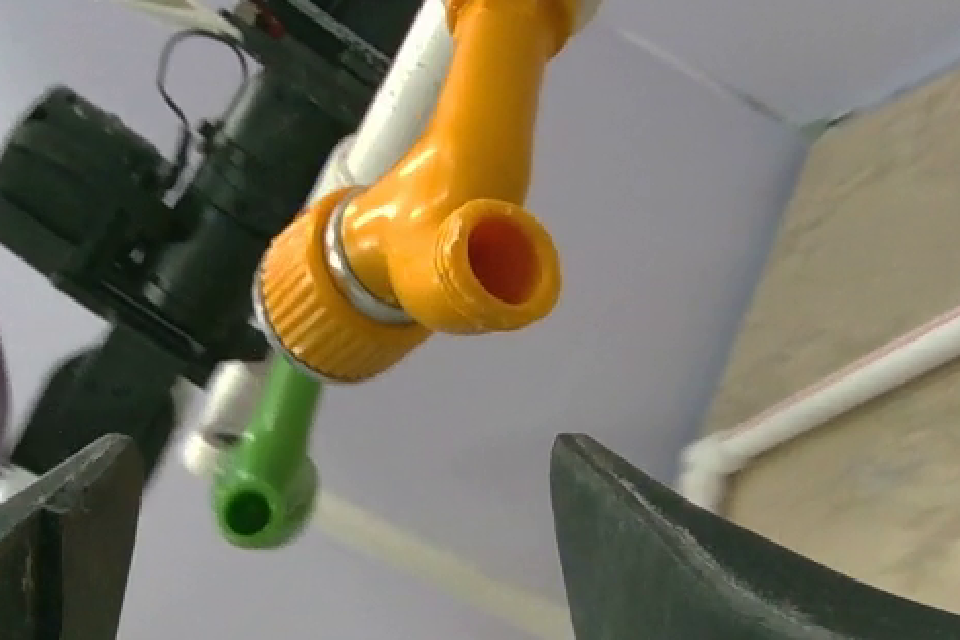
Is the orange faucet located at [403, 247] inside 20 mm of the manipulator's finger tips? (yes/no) no
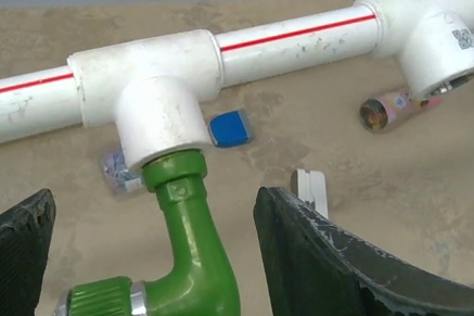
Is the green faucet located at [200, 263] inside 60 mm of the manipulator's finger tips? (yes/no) yes
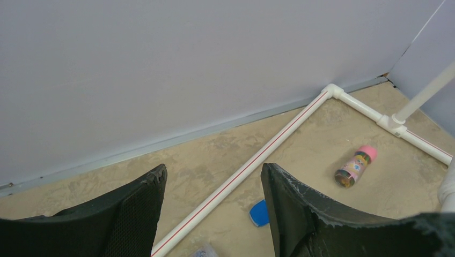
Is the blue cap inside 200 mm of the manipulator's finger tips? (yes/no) no
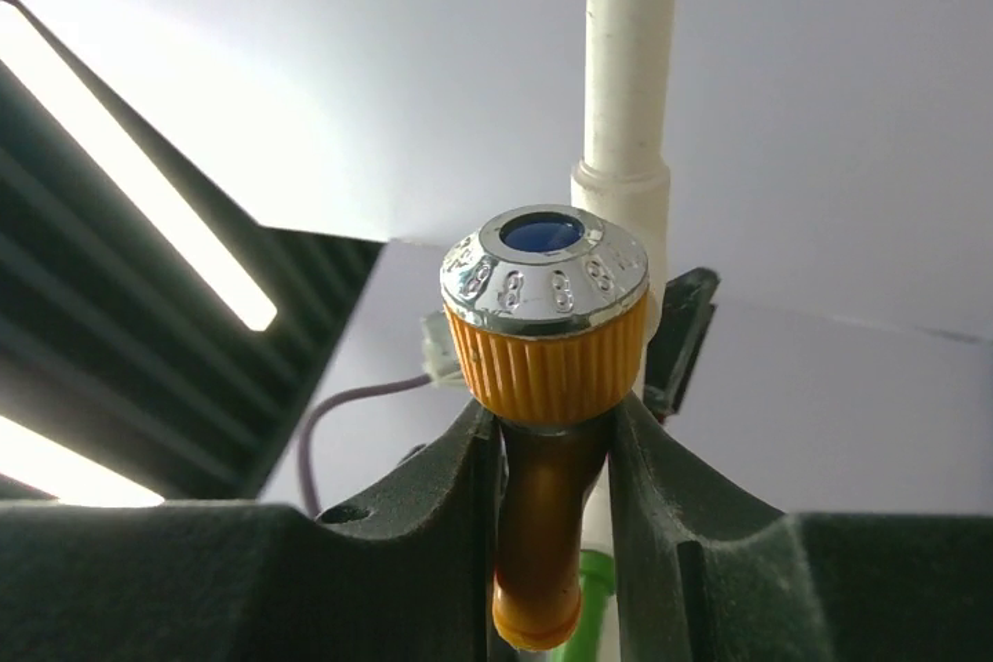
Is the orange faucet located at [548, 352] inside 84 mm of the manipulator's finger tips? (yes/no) yes
